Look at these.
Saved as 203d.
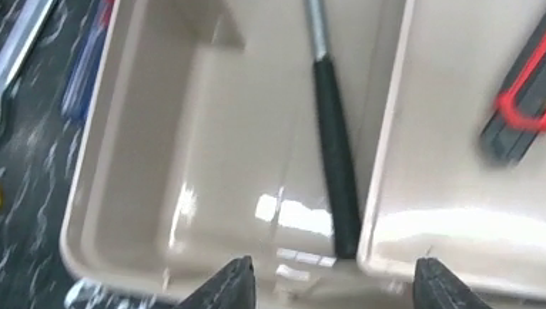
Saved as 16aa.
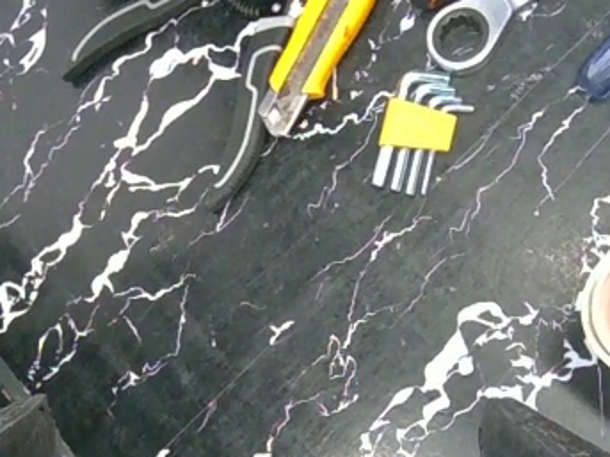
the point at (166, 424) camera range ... 15.5 inches.
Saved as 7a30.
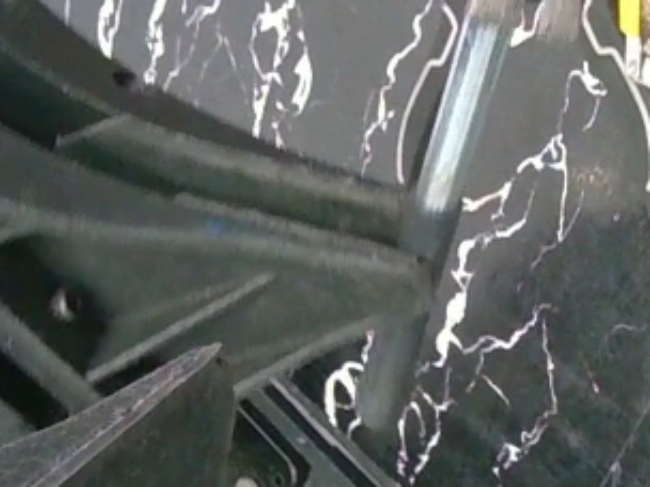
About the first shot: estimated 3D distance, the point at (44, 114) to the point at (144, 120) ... 4.2 inches.
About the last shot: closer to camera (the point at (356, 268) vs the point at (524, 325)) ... The point at (356, 268).
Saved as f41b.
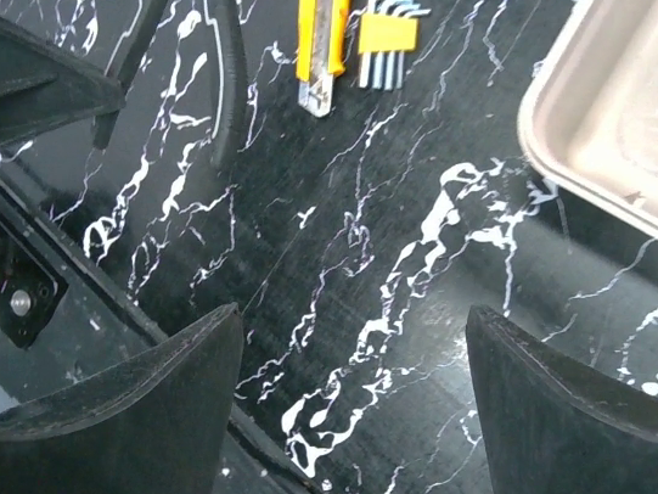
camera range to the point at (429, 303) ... 11.9 inches.
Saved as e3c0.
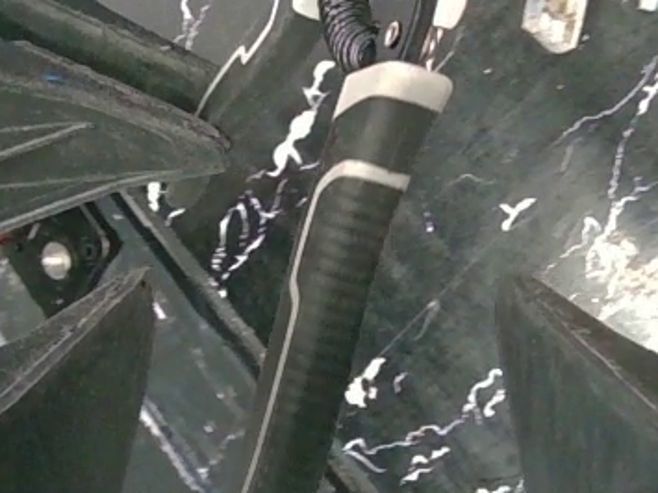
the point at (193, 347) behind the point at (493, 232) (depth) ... 3.6 inches.
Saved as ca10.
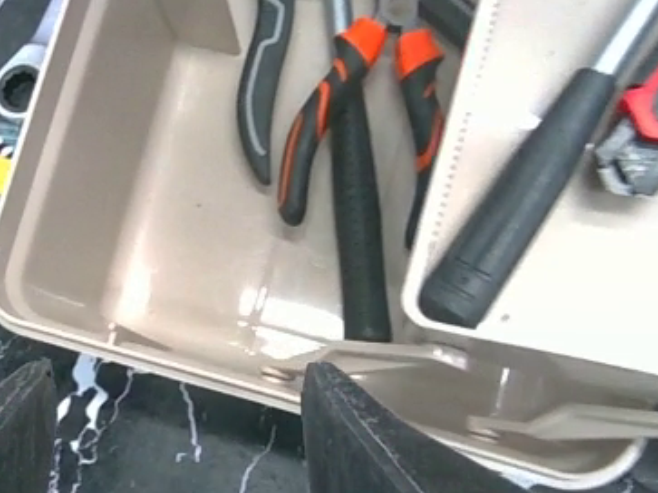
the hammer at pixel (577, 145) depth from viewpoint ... 9.0 inches.
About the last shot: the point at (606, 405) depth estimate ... 9.1 inches.
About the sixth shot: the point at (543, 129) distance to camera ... 9.2 inches.
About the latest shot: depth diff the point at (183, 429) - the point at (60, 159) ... 2.5 inches.
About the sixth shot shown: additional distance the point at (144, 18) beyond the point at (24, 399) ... 8.6 inches.
